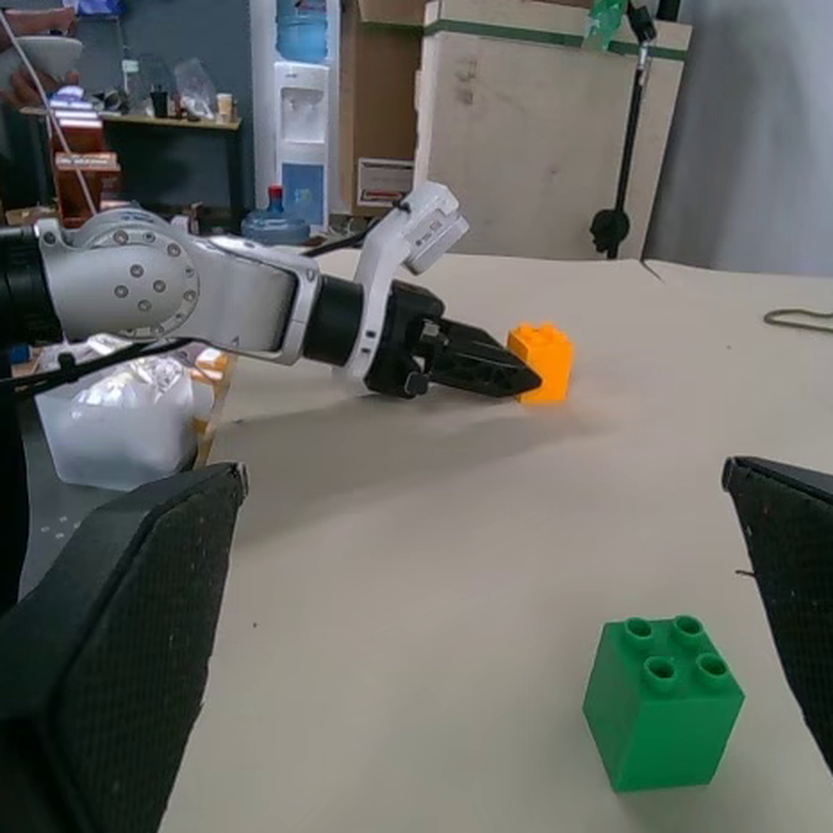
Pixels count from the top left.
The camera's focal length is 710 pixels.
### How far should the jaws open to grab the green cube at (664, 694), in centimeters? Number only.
5.2

